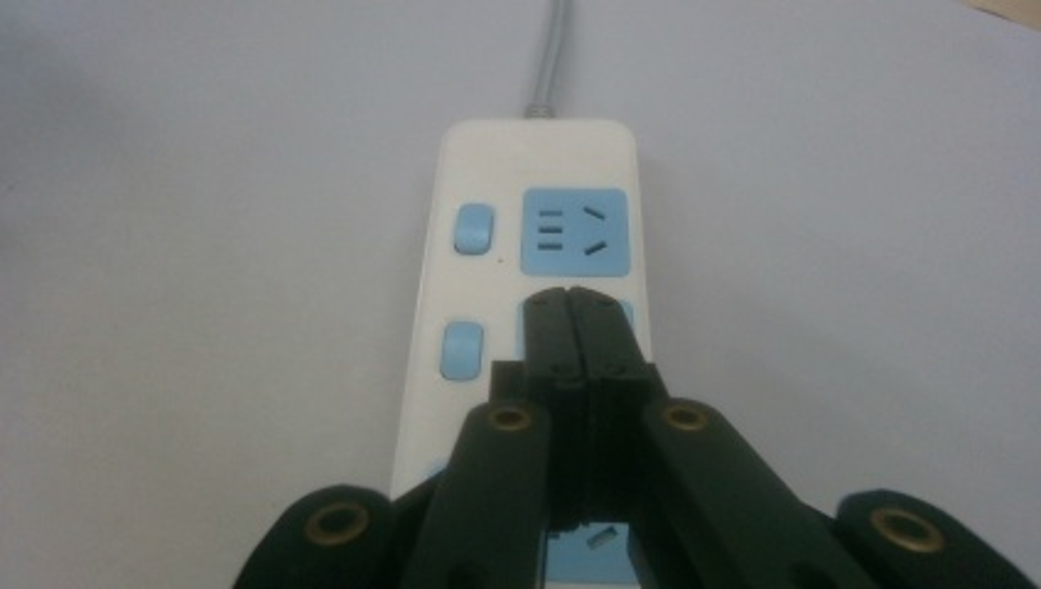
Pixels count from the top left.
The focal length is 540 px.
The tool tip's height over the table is 7.3 cm.
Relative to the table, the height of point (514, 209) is 3.0 cm.
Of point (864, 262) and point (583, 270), point (864, 262) is lower.
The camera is 17.6 cm above the table.
